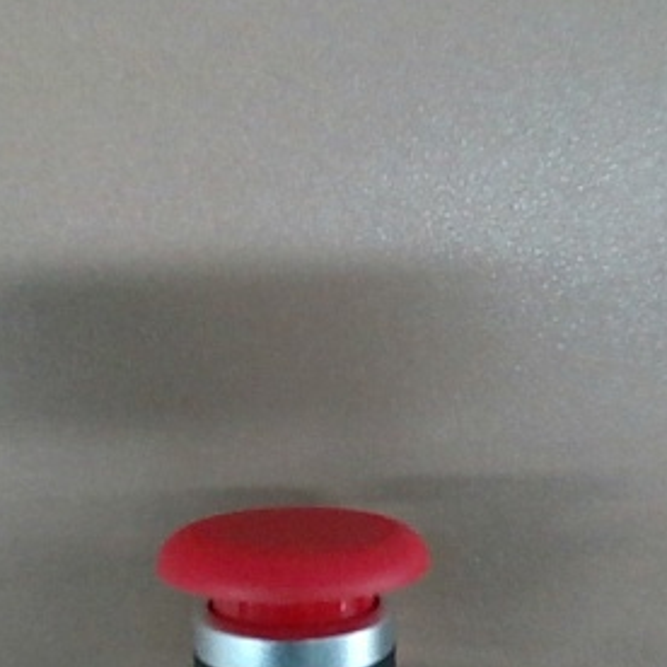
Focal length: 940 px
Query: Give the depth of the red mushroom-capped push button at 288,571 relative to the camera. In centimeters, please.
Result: 12.6
